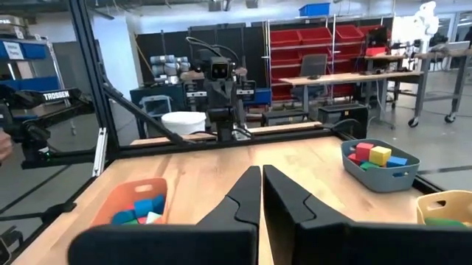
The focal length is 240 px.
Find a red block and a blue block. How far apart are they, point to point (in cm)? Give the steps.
Red block: at (363, 148), depth ≈ 53.0 cm
Blue block: at (143, 205), depth ≈ 42.5 cm
Difference across the image ≈ 45.6 cm
Depth difference = 53.0 − 42.5 = 10.5 cm
Total distance = √(difference across the image² + depth difference²) = √(45.6² + 10.5²) = 46.8 cm
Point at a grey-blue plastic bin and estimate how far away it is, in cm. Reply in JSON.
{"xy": [377, 179], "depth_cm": 45.4}
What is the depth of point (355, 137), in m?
0.79
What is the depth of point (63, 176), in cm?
258.5
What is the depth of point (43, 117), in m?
0.73
